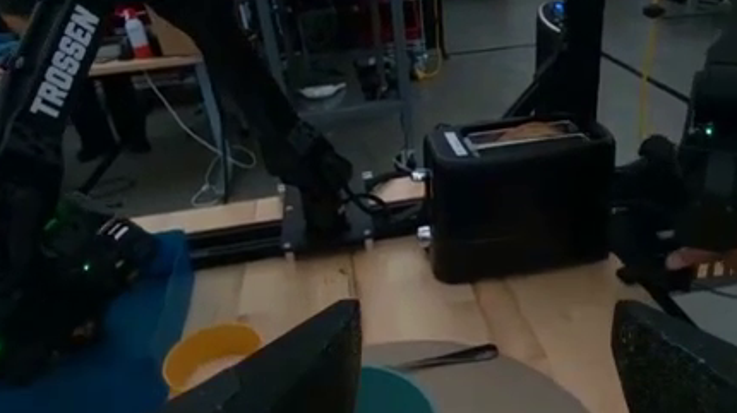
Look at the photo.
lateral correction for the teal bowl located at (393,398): left
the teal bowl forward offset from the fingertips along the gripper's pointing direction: 11.6 inches
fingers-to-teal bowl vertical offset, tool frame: 9.2 inches down
